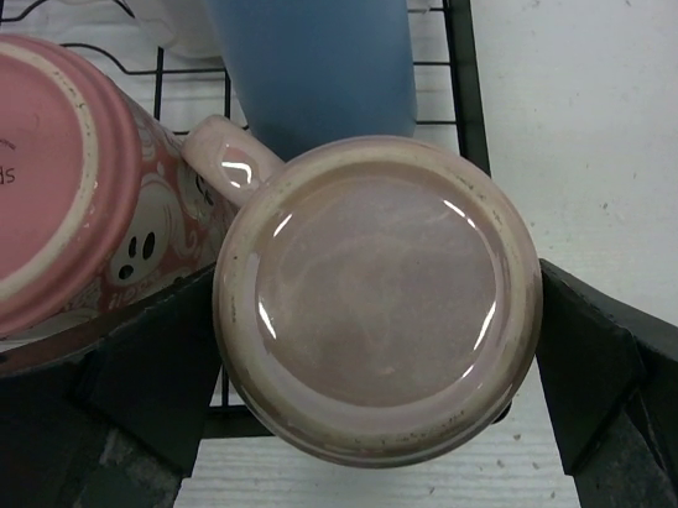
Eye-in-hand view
How much is the width of the upside-down beige cup located at (377, 300)?
=> ~7.8 cm
How far away does the pink mug sit from the point where this was shot?
=> ~11.8 cm
Which is farther from the spot the photo was taken from, the upside-down beige cup located at (377, 300) or the blue cup located at (316, 30)?
=> The blue cup
